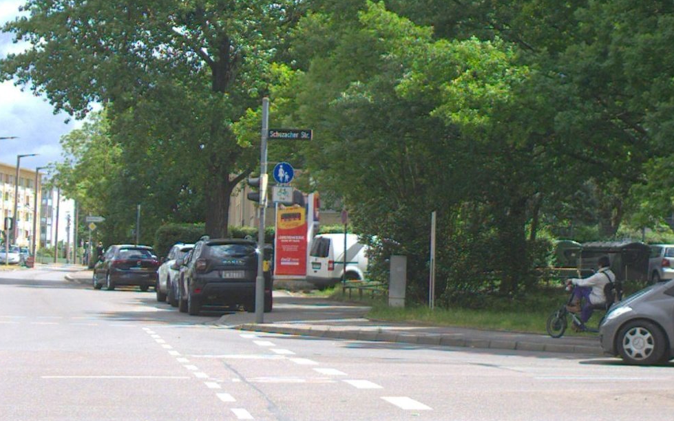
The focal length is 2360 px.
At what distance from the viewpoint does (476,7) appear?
160ft

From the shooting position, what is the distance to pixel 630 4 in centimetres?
4255

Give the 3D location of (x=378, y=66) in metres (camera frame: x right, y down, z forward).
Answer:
(0.87, -3.01, 49.70)

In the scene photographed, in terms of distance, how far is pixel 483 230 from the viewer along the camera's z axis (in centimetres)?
4793

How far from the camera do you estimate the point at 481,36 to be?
45974 millimetres

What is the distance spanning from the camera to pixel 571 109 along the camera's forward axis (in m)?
41.5

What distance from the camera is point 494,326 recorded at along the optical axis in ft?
133

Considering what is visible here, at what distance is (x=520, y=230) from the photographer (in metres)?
49.1

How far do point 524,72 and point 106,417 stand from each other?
24764mm

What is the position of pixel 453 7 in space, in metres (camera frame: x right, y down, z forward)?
(2.39, -4.17, 48.93)

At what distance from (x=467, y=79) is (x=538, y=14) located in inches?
91.9

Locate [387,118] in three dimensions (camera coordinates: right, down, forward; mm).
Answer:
(959, -1745, 45093)

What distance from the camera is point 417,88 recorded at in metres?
43.6

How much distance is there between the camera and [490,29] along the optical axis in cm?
4851
